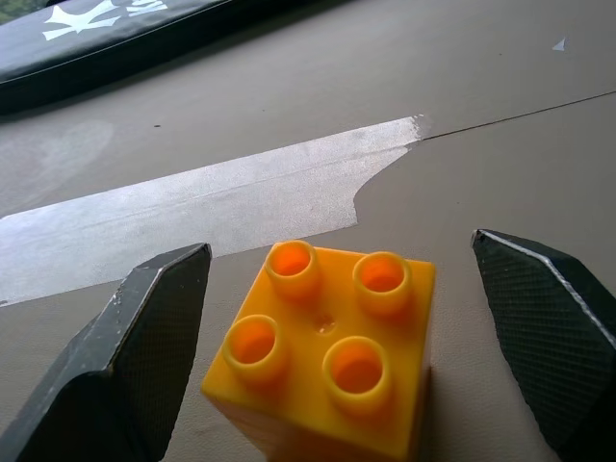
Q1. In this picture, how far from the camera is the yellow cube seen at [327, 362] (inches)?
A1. 2.6 in

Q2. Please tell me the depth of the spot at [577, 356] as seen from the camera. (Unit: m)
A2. 0.062 m

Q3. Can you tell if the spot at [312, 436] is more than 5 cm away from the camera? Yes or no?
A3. Yes

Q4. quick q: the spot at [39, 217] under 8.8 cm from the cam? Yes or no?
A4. No

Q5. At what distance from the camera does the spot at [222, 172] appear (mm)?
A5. 190 mm

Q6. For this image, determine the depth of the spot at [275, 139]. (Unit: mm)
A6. 199 mm

